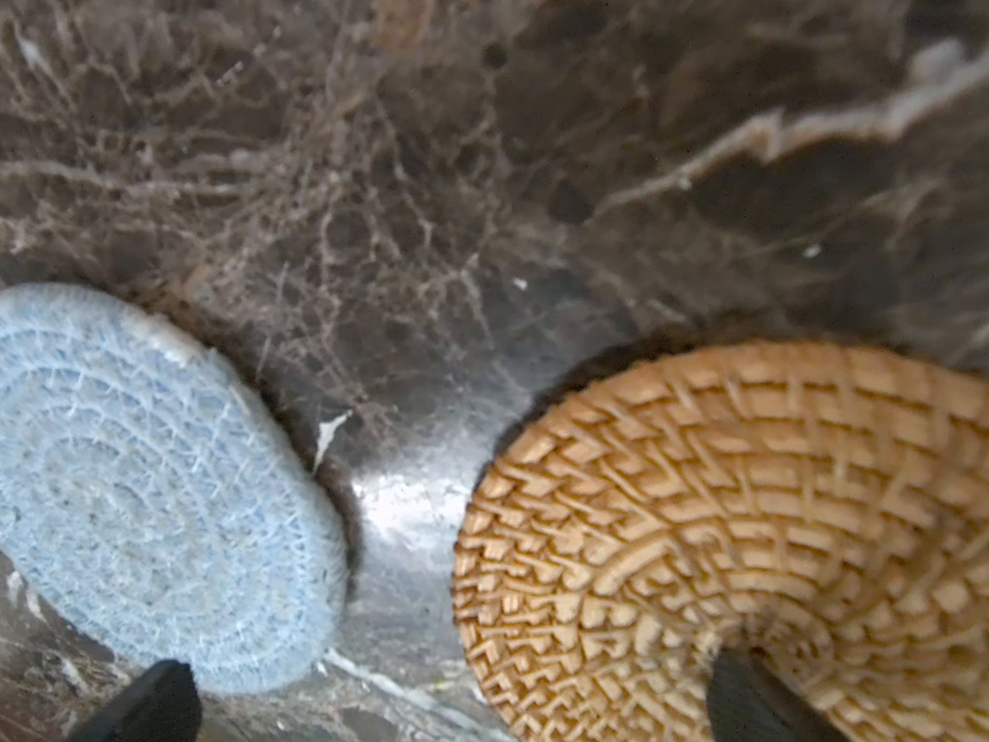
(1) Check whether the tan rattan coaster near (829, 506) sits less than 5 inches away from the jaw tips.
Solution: yes
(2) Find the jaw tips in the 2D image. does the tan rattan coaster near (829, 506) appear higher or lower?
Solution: higher
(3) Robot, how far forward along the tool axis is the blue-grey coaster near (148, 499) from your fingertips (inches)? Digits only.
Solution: 1.3
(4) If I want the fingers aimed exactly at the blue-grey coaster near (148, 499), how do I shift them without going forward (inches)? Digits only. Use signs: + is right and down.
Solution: [-2.7, -0.5]
